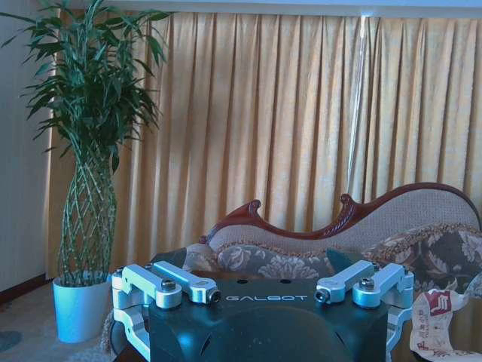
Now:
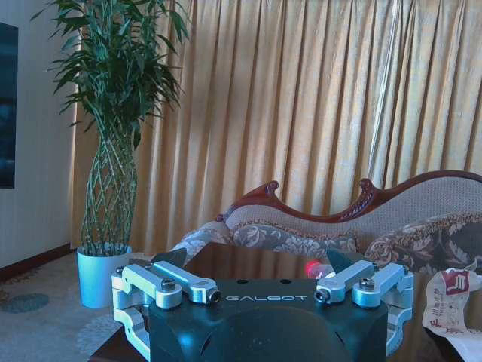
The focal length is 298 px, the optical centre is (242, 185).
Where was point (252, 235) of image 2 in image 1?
[236, 256]
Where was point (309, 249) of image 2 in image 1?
[294, 267]
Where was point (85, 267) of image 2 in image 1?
[62, 299]
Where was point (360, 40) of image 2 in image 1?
[332, 61]
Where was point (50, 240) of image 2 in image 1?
[24, 272]
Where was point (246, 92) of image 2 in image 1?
[225, 112]
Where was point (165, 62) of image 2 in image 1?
[142, 86]
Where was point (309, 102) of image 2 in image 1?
[287, 121]
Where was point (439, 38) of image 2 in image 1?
[405, 59]
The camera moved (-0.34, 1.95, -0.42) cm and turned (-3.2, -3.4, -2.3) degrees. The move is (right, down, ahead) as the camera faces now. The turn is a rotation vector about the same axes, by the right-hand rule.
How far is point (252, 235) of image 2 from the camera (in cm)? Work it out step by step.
Same point in image 1: (236, 256)
Lens distortion: small
Without the rotation = (236, 256) rotated by (3.2, 3.4, 2.3) degrees = (251, 239)
Parallax in y = 239 − 235 = 4 px, too small to triangulate
Depth by eye ≈ 161.7 cm
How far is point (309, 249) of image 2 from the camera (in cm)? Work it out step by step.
Same point in image 1: (294, 267)
Lens distortion: small
Without the rotation = (294, 267) rotated by (3.2, 3.4, 2.3) degrees = (309, 253)
Parallax in y = 253 − 249 = 4 px, too small to triangulate
Depth by eye ≈ 160.1 cm
